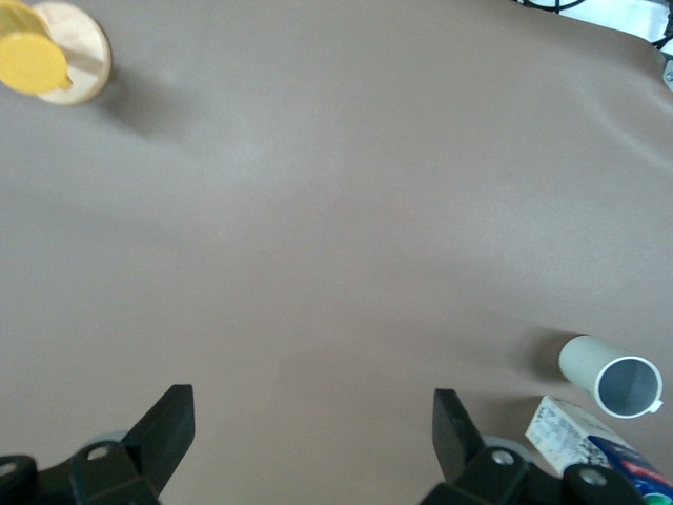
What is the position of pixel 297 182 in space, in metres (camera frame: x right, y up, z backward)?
(-0.061, 0.106, -0.579)

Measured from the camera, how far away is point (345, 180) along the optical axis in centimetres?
57.8

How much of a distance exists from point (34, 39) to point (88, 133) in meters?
0.172

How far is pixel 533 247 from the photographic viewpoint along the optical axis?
587mm

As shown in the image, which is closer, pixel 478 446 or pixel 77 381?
pixel 478 446

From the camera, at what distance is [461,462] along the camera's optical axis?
0.117 metres

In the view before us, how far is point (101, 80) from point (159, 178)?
15.0 centimetres

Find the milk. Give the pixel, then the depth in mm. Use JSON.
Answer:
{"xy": [589, 441], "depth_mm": 505}

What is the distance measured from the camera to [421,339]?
0.607 meters

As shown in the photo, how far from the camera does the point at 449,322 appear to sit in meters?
0.603

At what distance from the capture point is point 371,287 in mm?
598

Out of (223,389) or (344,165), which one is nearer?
(344,165)

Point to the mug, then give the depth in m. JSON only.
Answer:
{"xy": [615, 376], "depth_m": 0.570}

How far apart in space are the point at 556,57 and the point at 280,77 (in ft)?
1.250

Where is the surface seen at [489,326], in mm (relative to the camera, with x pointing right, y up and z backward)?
(222, -103, -603)

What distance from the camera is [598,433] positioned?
0.519 meters

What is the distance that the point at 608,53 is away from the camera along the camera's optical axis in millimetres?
553

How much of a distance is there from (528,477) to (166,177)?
588mm

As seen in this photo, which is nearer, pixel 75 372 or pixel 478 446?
pixel 478 446
